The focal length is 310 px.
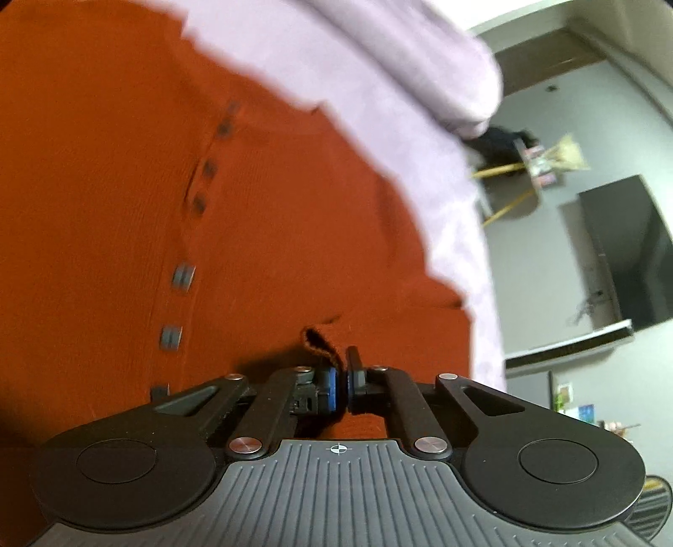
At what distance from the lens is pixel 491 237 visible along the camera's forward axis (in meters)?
1.99

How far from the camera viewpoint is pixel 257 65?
242 millimetres

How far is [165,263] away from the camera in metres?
0.14

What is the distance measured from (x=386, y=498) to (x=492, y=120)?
3.00 m

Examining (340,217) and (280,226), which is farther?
(340,217)

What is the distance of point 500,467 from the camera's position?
4.9 cm

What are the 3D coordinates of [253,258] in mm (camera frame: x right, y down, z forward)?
(-48, -11, 177)

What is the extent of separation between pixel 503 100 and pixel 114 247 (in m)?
3.18

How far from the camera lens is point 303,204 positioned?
224 millimetres

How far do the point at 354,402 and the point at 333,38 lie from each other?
512mm

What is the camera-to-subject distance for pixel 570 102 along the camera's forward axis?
175.3 cm

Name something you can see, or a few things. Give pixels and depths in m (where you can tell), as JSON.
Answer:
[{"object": "dark television", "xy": [627, 253]}, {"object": "cardigan", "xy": [274, 211], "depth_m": 0.201}, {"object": "pale wooden stand", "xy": [501, 170], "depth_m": 1.689}]

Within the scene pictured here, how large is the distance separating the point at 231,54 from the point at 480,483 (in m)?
0.32

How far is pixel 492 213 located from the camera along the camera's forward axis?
1.97 m

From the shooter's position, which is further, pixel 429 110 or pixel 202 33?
pixel 429 110

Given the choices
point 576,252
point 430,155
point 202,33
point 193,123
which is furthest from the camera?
point 576,252

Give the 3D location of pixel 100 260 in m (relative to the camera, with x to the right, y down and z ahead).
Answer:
(-0.104, -0.008, 0.110)

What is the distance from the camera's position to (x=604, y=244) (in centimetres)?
130.5
